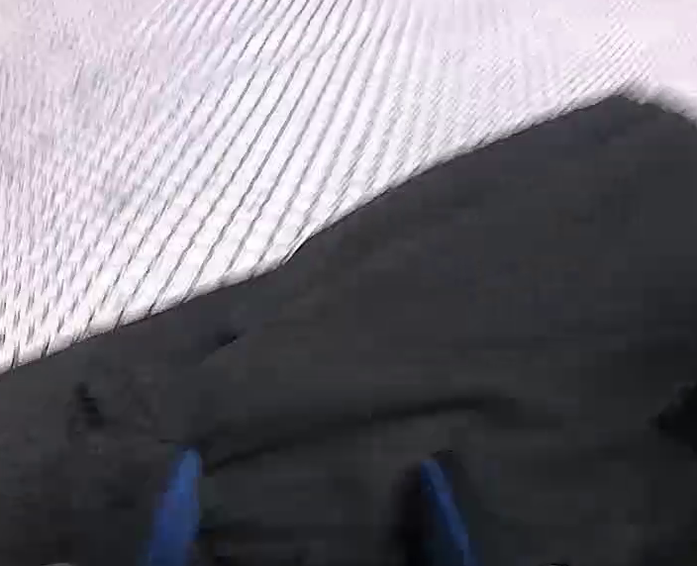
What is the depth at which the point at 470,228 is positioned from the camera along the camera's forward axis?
197 millimetres

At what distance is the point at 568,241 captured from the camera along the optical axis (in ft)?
0.653

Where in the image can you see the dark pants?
(475, 300)

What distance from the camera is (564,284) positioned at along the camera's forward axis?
0.609ft

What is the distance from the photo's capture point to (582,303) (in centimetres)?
18.2

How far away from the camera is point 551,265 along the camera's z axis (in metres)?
0.190

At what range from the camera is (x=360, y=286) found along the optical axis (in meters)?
0.175

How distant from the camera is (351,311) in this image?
0.556ft
